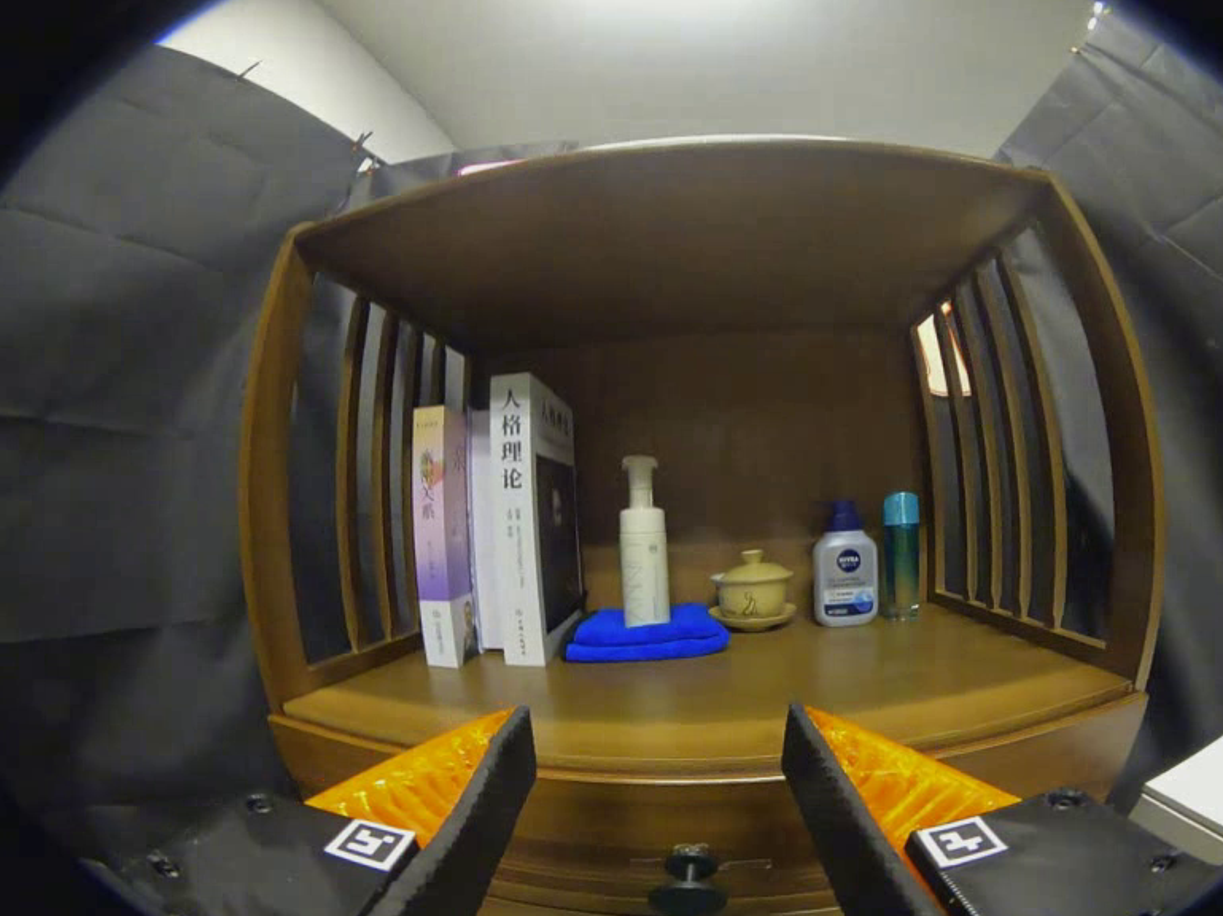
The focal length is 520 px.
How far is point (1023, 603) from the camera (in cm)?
34.6
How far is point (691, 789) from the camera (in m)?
0.214
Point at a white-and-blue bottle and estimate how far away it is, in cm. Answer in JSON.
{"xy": [845, 568], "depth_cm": 47.0}
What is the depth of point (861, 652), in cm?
38.3
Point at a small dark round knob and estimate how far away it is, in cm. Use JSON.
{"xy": [687, 875], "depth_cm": 20.2}
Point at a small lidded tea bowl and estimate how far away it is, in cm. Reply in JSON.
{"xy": [753, 589], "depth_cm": 46.9}
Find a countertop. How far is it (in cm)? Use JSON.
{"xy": [751, 703], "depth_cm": 30.0}
